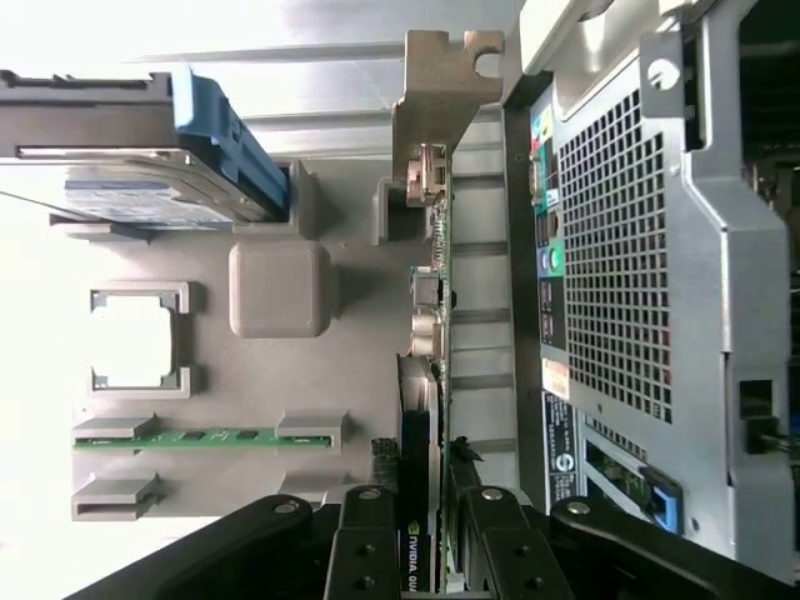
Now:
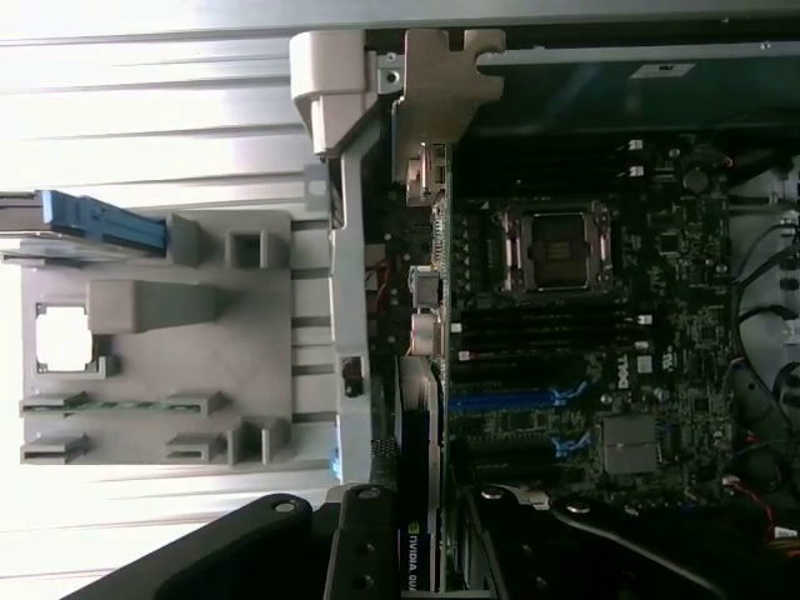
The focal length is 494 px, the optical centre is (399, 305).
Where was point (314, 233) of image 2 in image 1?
[477, 194]
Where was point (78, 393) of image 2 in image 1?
[148, 417]
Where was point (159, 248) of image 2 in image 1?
[281, 208]
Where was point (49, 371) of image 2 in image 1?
[109, 388]
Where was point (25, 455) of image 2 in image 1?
[79, 509]
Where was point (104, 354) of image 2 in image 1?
[187, 362]
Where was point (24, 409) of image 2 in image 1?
[77, 443]
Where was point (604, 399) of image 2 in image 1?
out of view
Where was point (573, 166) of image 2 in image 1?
out of view
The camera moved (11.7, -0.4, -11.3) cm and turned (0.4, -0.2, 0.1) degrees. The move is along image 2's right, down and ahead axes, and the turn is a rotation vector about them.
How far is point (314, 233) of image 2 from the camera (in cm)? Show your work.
In image 1: (477, 194)
Lens distortion: small
With the camera's turn undone = (477, 194) rotated by (-0.4, 0.2, -0.1) degrees = (478, 197)
Parallax in x = 478 - 314 = 164 px
Pixels from centre = 478 - 399 = 79 px
Depth = (focal length * move right - pixels from centre * move ahead) / parallax = (494 * 11.7 - 79 * (-11.3)) / 164 = (5779.8 - (-892.7)) / 164 = 6672.5 / 164 = 40.7 cm
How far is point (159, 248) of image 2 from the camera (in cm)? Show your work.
In image 1: (281, 208)
Lens distortion: small
With the camera's turn undone = (281, 208) rotated by (-0.4, 0.2, -0.1) degrees = (283, 212)
Parallax in x = 283 - 159 = 124 px
Pixels from centre = 283 - 399 = -116 px
Depth = (focal length * move right - pixels from centre * move ahead) / parallax = (494 * 11.7 - (-116) * (-11.3)) / 124 = (5779.8 - 1310.8) / 124 = 4469 / 124 = 36.0 cm
